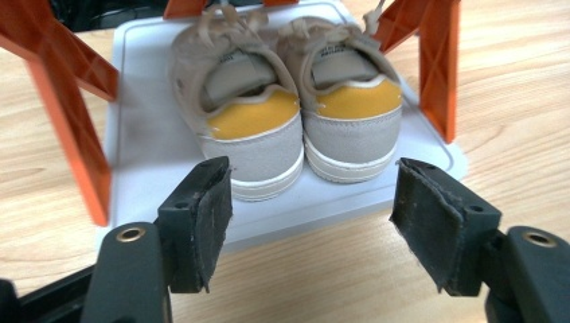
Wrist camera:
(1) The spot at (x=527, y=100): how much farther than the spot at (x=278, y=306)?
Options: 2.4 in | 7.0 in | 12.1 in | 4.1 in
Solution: 4.1 in
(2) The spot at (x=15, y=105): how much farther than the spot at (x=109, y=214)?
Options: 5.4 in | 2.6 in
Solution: 2.6 in
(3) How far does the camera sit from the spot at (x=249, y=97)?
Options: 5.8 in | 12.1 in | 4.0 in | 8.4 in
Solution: 5.8 in
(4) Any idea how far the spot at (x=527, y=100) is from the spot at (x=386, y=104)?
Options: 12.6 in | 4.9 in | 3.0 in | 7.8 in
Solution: 7.8 in
